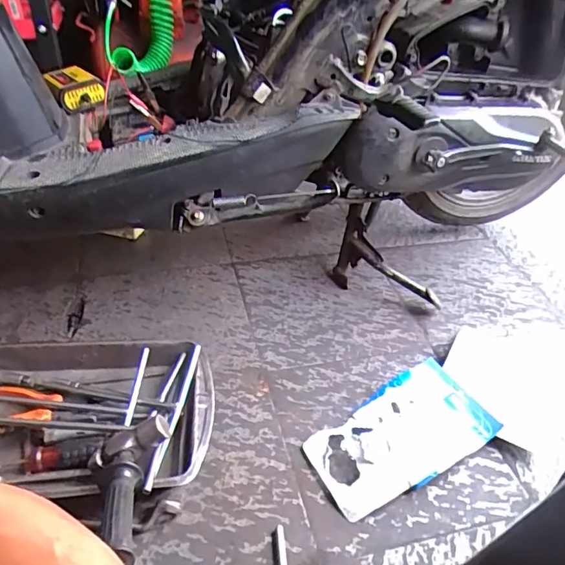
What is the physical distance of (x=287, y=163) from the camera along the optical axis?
715mm

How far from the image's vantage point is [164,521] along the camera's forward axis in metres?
0.61

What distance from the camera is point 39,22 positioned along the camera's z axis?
3.741ft

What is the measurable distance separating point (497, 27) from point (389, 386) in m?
0.60

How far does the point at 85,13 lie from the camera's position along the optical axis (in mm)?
1255

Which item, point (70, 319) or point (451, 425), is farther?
point (70, 319)

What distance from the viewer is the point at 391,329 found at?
0.90 m

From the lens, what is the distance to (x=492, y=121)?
2.638 feet

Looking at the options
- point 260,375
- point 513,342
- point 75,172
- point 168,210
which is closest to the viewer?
point 75,172

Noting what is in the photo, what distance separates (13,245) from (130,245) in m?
0.22

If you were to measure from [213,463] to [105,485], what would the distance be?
15.0 cm

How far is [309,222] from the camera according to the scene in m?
1.16

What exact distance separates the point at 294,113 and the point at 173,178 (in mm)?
186

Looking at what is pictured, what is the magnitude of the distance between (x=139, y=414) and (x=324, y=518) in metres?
0.29

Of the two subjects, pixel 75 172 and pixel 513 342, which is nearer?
pixel 75 172

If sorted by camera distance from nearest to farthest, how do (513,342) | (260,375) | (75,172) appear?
1. (75,172)
2. (260,375)
3. (513,342)

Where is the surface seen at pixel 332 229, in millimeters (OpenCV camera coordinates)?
(113, -119, 1142)

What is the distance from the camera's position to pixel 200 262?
40.21 inches

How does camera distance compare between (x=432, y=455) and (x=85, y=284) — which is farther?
(x=85, y=284)

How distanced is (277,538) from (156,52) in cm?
111.4

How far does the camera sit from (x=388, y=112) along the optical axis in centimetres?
67.4

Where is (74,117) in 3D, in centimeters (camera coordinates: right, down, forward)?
(-33.6, -26.7, 81.8)

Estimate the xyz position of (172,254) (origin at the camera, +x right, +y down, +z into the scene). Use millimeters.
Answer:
(-226, -58, 1036)
